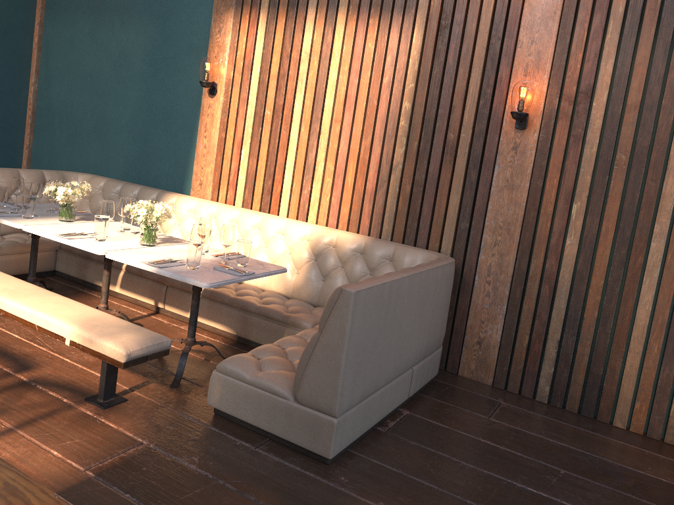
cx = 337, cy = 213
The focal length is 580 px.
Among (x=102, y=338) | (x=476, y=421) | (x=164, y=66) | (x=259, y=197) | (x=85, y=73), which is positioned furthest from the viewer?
(x=85, y=73)

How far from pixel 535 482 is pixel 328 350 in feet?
4.08

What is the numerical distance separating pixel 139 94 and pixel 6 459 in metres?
4.06

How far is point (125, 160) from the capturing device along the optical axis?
5900 mm

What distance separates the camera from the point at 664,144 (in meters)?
3.53

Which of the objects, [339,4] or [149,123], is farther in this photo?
[149,123]

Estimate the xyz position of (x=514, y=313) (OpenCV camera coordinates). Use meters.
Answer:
(1.21, 0.69, 3.99)

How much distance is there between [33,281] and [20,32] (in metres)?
3.37

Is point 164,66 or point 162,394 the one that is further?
point 164,66

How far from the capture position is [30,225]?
391 cm

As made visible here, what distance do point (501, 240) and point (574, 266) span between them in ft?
1.63

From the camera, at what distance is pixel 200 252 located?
333 cm

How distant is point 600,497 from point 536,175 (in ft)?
6.40

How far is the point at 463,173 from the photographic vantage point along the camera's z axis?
13.6ft

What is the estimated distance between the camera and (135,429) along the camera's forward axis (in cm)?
281

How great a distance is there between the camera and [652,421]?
359 centimetres

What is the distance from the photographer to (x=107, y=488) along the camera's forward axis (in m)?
2.33

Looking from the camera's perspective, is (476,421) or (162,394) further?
(476,421)

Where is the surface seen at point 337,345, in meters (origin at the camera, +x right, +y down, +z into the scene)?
(0.00, 0.61, 2.67)

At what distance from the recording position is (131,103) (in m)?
5.84

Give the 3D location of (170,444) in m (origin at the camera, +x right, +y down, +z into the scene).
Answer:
(-0.78, 1.08, 2.72)

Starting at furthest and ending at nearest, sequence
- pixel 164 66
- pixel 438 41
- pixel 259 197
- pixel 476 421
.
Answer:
pixel 164 66 > pixel 259 197 > pixel 438 41 > pixel 476 421

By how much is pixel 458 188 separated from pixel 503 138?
46cm
